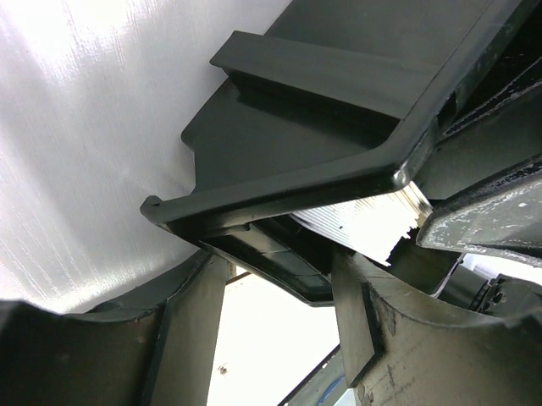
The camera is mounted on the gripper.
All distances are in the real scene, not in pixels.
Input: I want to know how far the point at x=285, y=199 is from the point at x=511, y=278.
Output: The distance of the point at x=285, y=199 from the point at x=511, y=278 is about 17.5 in.
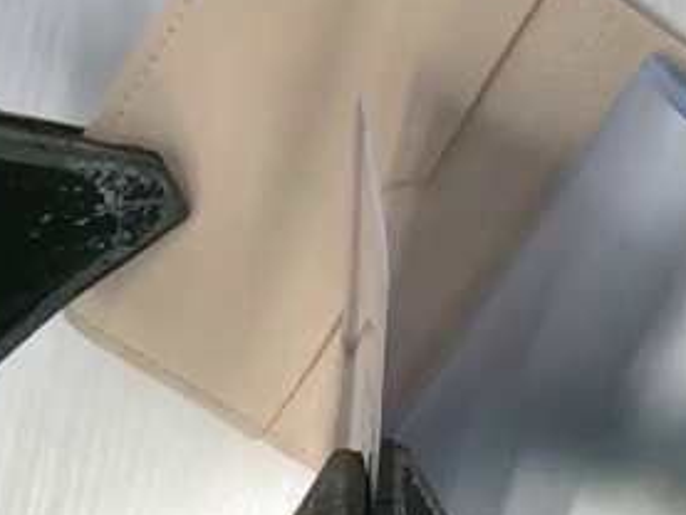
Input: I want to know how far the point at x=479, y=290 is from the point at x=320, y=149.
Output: The distance of the point at x=479, y=290 from the point at x=320, y=149 is about 1.5 in.
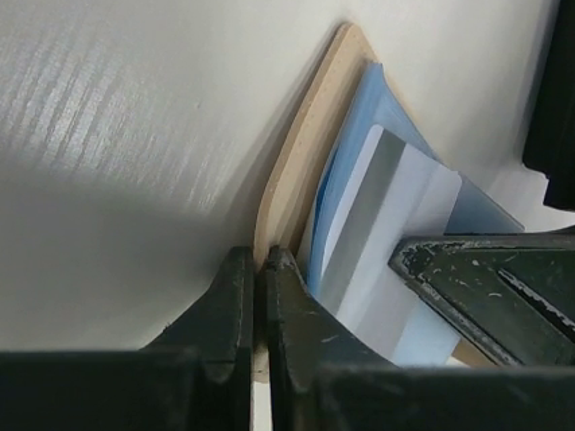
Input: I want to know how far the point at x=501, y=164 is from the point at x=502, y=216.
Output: The distance of the point at x=501, y=164 from the point at x=502, y=216 is about 1.6 in.
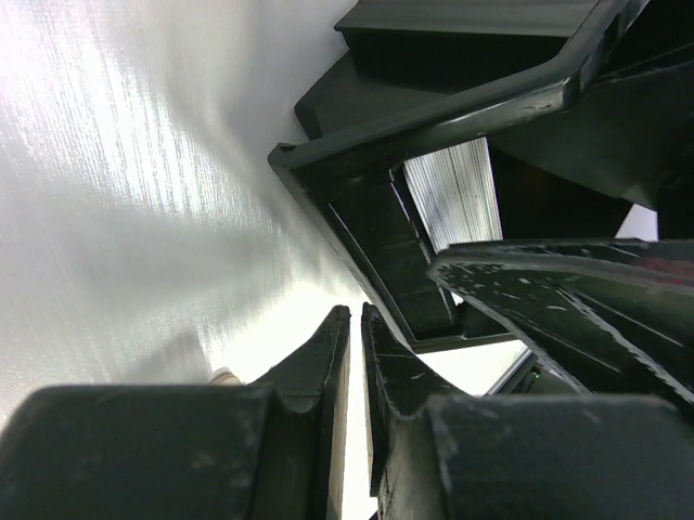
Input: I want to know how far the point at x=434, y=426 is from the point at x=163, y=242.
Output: The distance of the point at x=434, y=426 from the point at x=163, y=242 is about 4.0 in.
